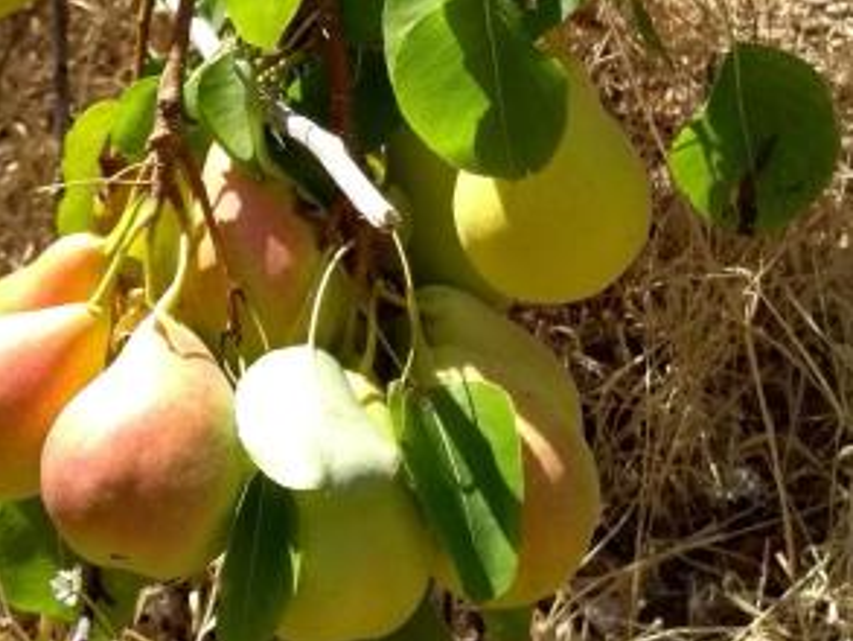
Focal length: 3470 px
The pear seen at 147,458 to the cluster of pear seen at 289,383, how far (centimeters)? Looks like 5.1 cm.
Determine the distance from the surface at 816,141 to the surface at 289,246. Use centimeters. Best guess: 18.3 cm.
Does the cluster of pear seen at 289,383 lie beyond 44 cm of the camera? Yes.
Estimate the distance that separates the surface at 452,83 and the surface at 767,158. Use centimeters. That's roughly 16.0 cm.
